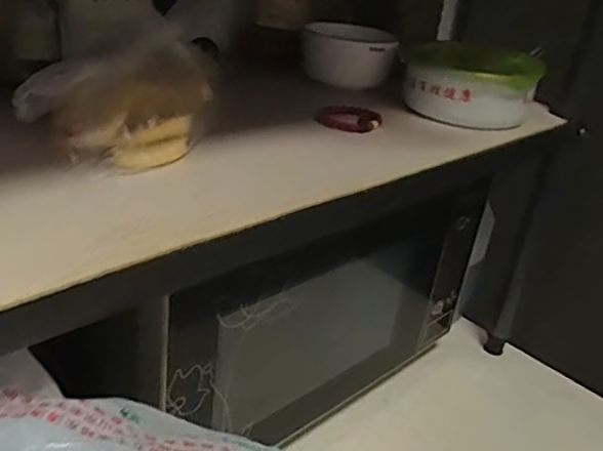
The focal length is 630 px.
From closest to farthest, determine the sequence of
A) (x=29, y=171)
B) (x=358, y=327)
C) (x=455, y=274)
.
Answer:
1. (x=29, y=171)
2. (x=358, y=327)
3. (x=455, y=274)

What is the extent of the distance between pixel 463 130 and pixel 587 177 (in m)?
0.249

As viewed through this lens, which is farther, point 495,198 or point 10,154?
point 495,198

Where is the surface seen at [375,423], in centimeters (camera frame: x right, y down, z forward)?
(8.6, 22.9, 72.0)

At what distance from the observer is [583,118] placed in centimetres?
67.9

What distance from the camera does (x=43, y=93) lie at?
0.439 m

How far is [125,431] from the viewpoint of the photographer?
34.2 centimetres

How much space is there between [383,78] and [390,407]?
0.382 m

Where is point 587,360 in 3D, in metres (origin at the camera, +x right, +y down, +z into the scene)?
(0.560, 0.264, 1.226)

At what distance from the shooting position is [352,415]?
0.713 m

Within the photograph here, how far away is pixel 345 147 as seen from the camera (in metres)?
0.535

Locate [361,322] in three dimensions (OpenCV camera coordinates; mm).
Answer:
(66, 107, 687)

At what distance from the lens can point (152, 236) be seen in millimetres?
363

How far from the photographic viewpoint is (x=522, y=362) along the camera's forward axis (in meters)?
0.836

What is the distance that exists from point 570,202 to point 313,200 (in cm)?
50.6

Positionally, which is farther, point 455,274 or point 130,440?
point 455,274

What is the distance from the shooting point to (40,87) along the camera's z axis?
0.439 metres

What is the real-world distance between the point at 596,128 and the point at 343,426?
43.5cm

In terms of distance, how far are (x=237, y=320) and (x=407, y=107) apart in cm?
30.4

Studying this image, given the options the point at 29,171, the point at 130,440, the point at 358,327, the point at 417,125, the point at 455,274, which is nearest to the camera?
the point at 130,440

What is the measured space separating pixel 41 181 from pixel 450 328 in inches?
23.29

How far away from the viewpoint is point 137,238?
359 millimetres
